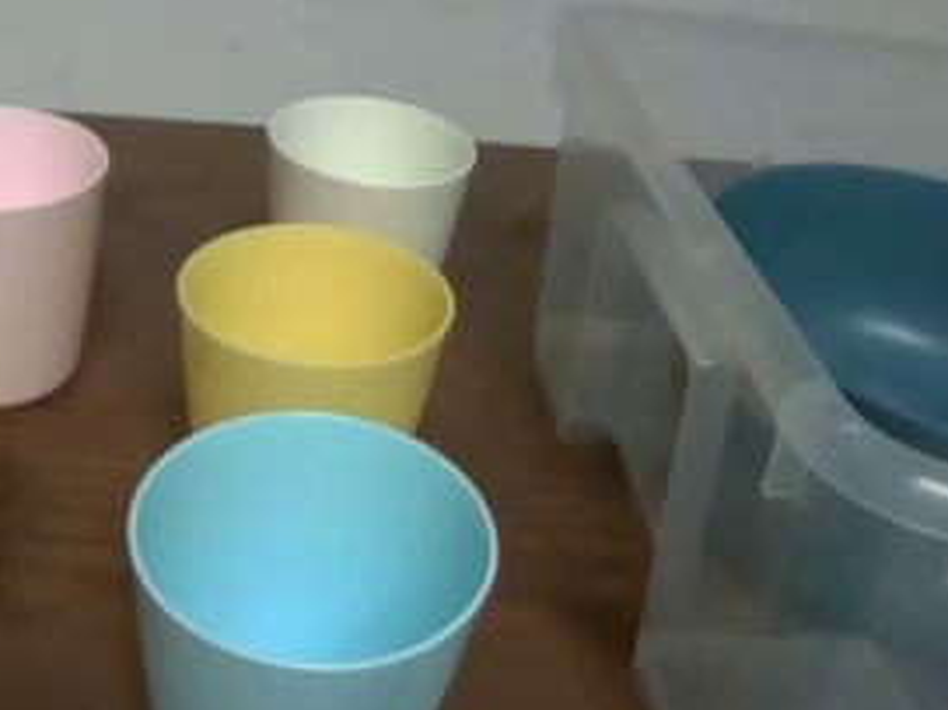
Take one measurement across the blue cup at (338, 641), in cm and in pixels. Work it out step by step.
Real span ≈ 6.1 cm
Endpoints: (145, 641), (463, 641)
Span in the image = 463 − 145 = 318 px
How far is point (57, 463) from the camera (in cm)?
36.4
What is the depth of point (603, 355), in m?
0.388
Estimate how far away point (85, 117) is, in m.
0.595
